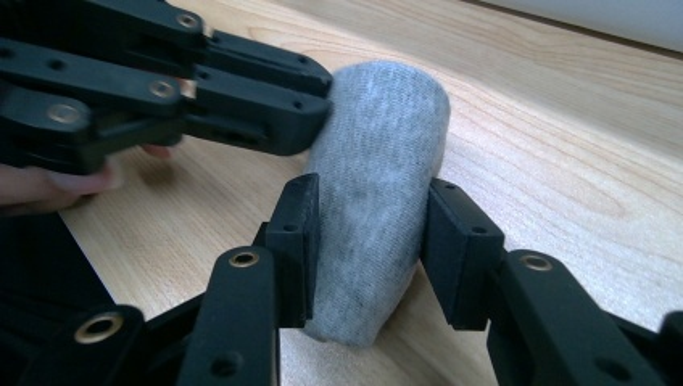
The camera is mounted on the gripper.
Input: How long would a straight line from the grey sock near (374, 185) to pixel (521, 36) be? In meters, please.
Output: Around 0.12 meters
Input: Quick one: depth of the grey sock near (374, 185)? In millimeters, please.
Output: Around 83 millimeters
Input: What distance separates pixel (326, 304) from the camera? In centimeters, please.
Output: Around 8 centimeters
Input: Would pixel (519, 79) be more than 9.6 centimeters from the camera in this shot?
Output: Yep
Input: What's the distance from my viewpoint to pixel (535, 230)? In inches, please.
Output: Around 4 inches
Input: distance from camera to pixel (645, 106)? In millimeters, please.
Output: Around 124 millimeters
